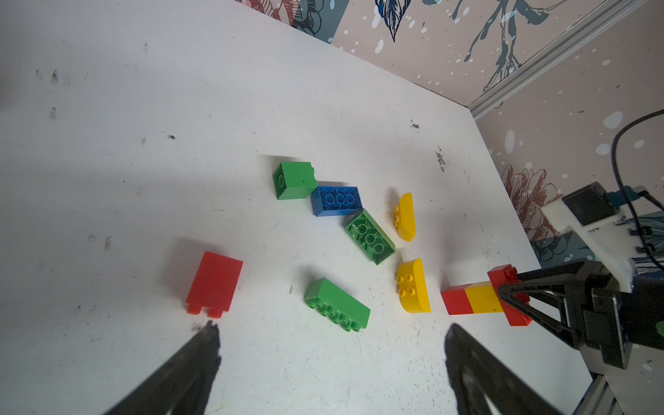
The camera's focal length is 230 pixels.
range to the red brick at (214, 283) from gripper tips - 13 cm
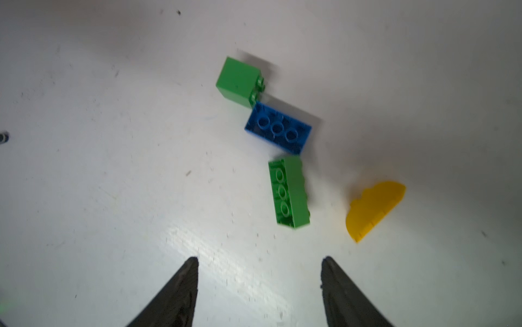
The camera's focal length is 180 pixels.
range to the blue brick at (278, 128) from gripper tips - 13 cm
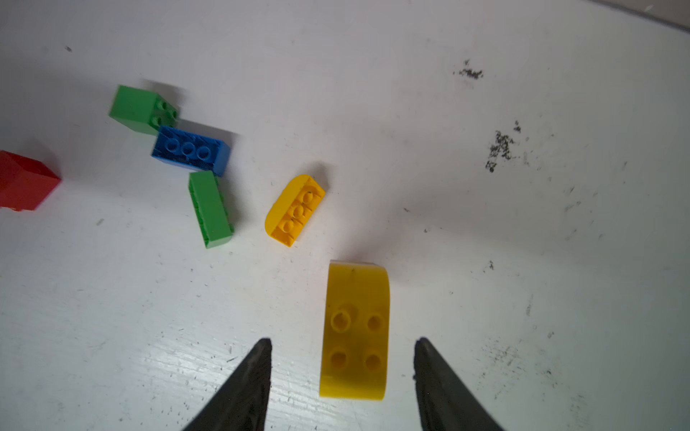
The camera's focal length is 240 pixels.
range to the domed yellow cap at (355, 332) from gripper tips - 2 cm
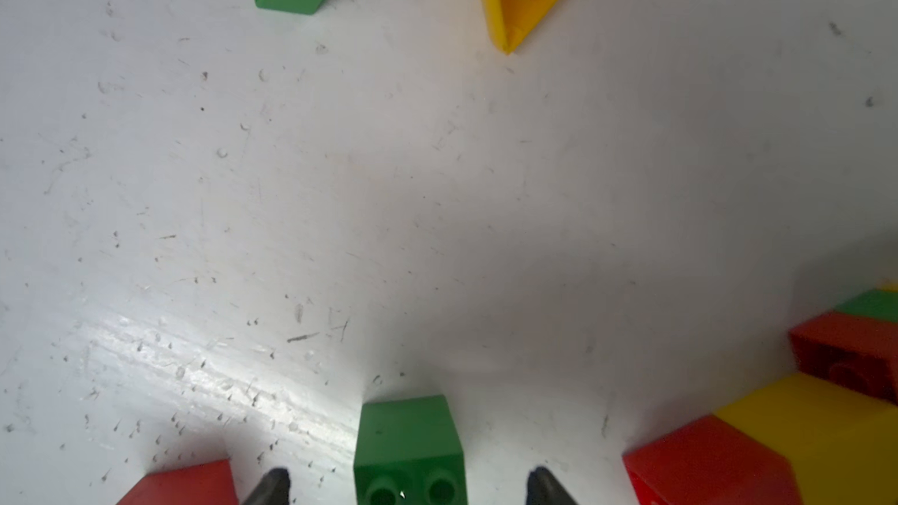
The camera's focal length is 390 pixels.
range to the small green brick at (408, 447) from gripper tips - 2 cm
